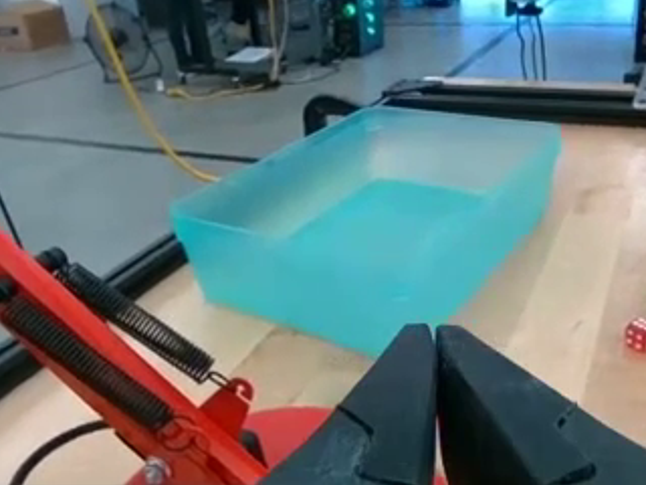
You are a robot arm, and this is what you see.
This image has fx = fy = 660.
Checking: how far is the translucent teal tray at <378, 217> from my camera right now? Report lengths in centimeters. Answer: Maybe 53.8 cm.
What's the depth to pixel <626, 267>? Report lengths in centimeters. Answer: About 42.5 cm from the camera.
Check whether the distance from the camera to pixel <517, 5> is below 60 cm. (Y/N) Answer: N
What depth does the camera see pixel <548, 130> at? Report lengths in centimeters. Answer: Maybe 49.7 cm.
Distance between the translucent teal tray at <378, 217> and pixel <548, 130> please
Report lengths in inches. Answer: They're about 6.0 in apart.
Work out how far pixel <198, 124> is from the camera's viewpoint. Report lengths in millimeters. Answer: I'd estimate 3740 mm.
